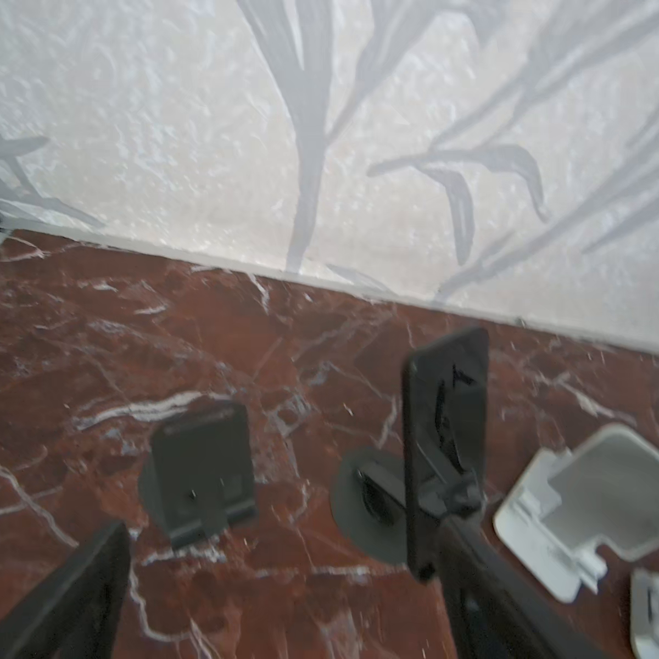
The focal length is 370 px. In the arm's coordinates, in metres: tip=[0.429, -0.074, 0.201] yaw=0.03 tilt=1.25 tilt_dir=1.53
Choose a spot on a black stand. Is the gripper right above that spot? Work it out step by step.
Black stand: at (195, 479)
Where the gripper would land: (227, 639)
Error right in the image ~ -0.031 m
Error up in the image ~ 0.066 m
Image right, in the arm's axes = (cos(yaw), sin(yaw)) = (cos(0.03), sin(0.03)) = (1.000, 0.030)
Image up, in the arm's axes = (-sin(yaw), cos(yaw)) = (-0.030, 1.000)
Move = error right * image right + error up * image up = -0.031 * (1.000, 0.030) + 0.066 * (-0.030, 1.000) = (-0.033, 0.065) m
Goal = tip + move = (0.429, -0.074) + (-0.033, 0.065) = (0.396, -0.009) m
Distance to move = sqrt((-0.033)**2 + 0.065**2) = 0.073 m
Lined up (within 0.02 m)? 0.073 >= 0.02, so no
